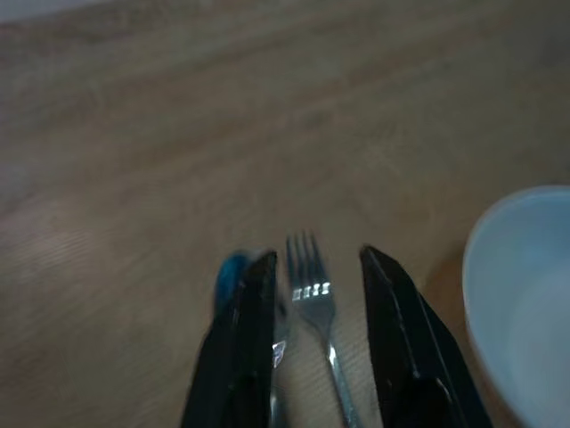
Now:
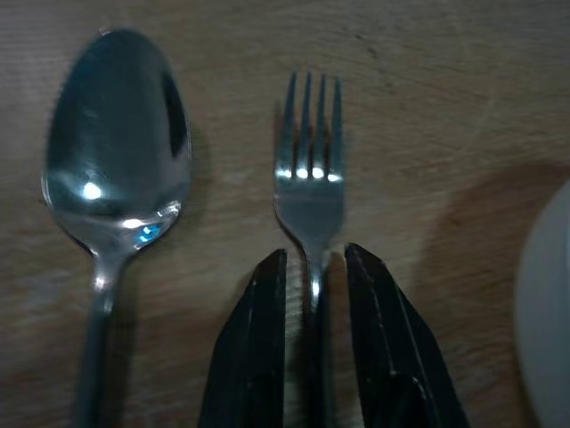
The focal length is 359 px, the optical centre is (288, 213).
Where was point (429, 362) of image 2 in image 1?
on the gripper
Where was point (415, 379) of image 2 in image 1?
on the gripper
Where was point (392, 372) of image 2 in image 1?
on the gripper
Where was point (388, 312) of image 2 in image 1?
on the gripper
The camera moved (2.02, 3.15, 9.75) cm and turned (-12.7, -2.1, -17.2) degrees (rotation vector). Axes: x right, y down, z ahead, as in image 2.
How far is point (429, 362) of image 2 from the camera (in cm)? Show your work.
In image 1: it moves with the camera, so can't triangulate
Estimated depth: about 6.7 cm
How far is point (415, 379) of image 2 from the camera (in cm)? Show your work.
In image 1: it moves with the camera, so can't triangulate
Estimated depth: about 6.3 cm
